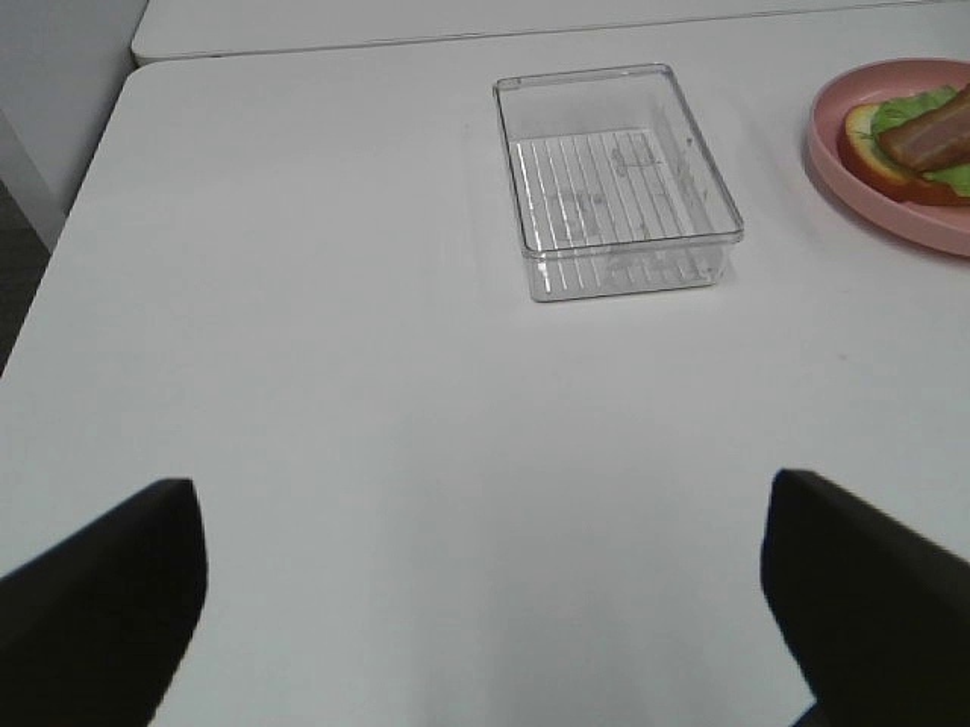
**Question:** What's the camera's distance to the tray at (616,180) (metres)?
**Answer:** 0.555 m

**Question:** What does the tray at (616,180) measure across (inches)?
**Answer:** 5.5 in

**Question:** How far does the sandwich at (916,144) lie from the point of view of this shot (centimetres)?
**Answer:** 50.7 cm

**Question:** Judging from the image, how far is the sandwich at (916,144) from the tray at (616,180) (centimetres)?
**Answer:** 19.8 cm

